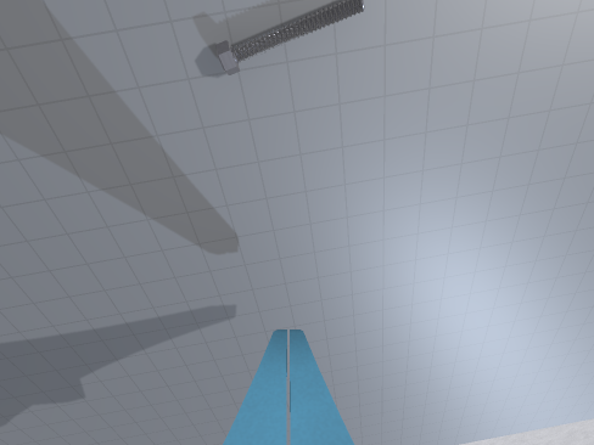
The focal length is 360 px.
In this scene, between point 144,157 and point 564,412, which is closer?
point 144,157

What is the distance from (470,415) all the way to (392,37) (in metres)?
0.17

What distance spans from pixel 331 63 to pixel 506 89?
0.04 meters

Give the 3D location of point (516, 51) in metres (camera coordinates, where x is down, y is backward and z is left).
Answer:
(-0.034, -0.072, -0.044)

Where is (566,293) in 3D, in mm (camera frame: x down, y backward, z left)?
(24, -117, -90)

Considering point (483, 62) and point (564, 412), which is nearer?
point (483, 62)

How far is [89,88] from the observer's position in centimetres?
6.7

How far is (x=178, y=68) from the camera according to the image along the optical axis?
2.63 inches

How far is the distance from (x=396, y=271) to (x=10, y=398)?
130 millimetres

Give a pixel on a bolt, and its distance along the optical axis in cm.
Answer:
[287,32], 6.2 cm

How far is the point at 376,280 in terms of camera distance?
103 millimetres

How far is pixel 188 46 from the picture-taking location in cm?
6.5

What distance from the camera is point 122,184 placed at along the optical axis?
78 millimetres

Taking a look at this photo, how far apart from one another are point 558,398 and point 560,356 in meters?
0.04

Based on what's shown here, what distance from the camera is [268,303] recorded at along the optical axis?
0.340 ft

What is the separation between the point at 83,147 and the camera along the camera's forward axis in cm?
7.3

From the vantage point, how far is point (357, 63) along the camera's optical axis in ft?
0.23
